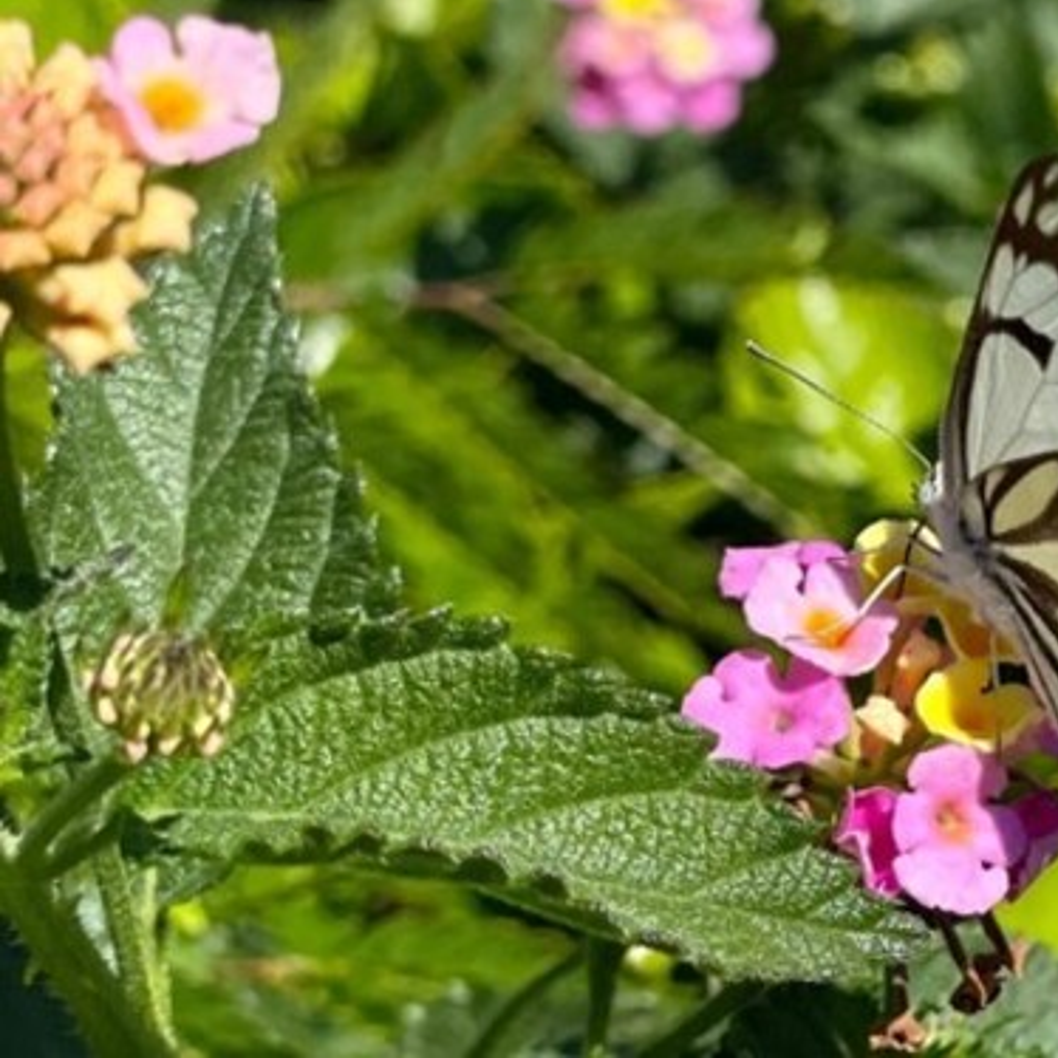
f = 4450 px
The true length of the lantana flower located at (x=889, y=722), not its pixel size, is 24 mm.
